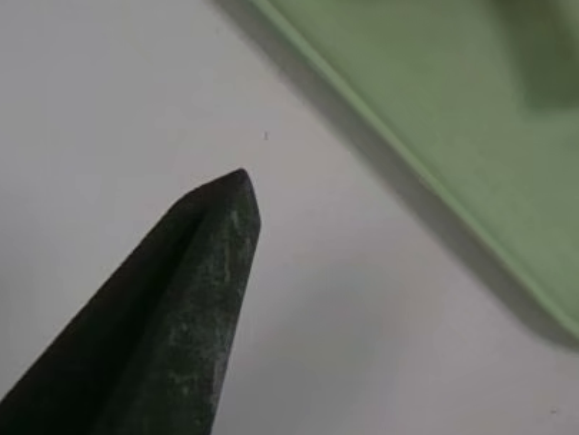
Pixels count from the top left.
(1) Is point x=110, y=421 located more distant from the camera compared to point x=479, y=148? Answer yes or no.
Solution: no
